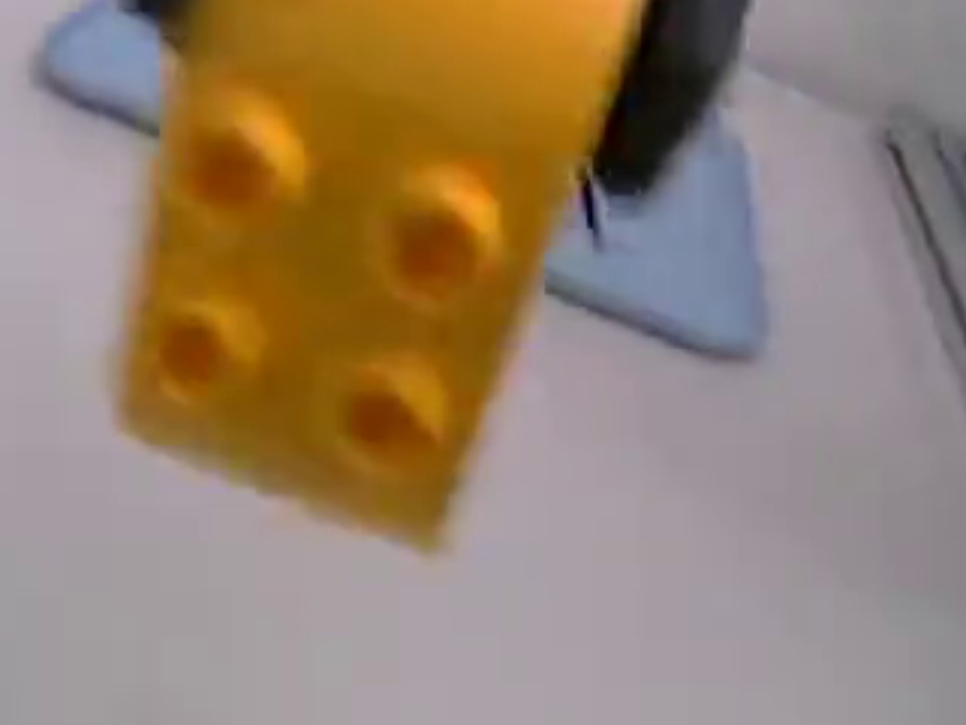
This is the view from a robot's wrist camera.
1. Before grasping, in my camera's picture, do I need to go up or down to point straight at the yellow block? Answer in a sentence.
Seen from the hand camera, aiming at the yellow block calls for a shift up.
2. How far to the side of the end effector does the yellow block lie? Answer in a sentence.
Compared with the fingertips, the yellow block sits off to the side by 0.3 inches left.
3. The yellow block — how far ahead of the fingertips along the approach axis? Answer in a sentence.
The yellow block lies ahead of the gripper tips, along the gripper axis, by 0.4 inches.
